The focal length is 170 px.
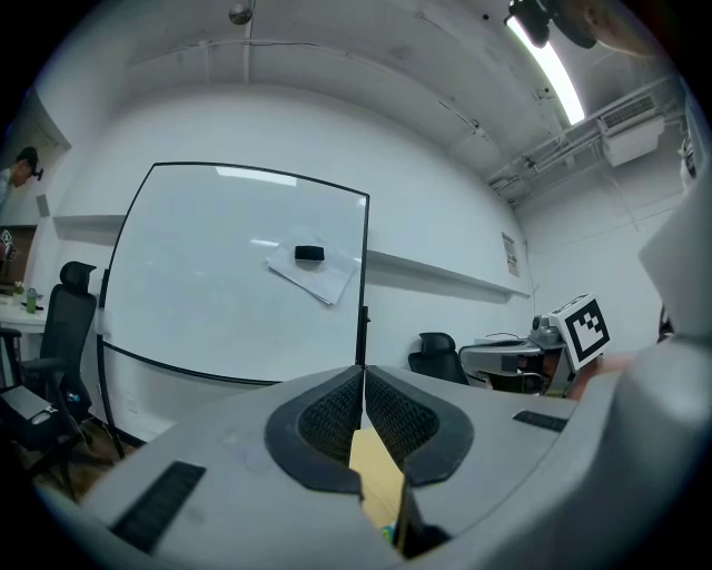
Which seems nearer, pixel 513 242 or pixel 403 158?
pixel 403 158

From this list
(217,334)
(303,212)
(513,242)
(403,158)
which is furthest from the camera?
(513,242)

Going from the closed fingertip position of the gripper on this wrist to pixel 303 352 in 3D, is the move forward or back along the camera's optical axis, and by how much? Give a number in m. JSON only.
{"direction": "forward", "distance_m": 0.466}

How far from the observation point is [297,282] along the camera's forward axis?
1.984ft

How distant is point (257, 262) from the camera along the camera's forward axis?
561 mm

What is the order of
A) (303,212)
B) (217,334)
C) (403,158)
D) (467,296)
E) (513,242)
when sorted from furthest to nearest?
(513,242) → (467,296) → (403,158) → (303,212) → (217,334)

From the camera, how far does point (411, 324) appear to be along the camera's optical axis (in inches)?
43.80

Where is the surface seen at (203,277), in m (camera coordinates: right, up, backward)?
(-0.560, 0.027, -0.478)

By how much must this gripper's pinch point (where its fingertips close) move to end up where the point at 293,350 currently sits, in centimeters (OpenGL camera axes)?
(-24.5, -18.1, -45.5)

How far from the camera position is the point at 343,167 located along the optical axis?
3.121ft

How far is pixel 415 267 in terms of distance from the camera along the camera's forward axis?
3.702ft

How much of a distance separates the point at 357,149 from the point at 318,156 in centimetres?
32.4

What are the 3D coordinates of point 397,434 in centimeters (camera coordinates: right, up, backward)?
(2.1, -8.0, -7.1)

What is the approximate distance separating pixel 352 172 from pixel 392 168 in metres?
0.362

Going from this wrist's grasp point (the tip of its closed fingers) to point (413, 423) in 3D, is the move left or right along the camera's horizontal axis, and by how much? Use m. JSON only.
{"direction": "right", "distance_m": 0.017}

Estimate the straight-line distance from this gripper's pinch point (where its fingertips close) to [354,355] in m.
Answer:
0.582

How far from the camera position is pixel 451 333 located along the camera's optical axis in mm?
1239

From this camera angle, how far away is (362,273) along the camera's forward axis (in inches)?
28.03

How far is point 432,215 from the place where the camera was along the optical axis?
117.4 centimetres

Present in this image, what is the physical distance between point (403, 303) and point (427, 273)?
33.0cm

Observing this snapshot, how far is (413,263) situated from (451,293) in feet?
1.762

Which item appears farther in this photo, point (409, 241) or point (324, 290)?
point (409, 241)

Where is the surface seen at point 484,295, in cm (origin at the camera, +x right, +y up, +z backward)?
(131.3, -10.7, -151.8)

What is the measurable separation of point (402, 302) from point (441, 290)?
411 millimetres

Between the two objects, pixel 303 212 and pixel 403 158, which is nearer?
pixel 303 212

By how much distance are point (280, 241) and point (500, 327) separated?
2243mm

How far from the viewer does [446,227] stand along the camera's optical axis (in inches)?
47.90
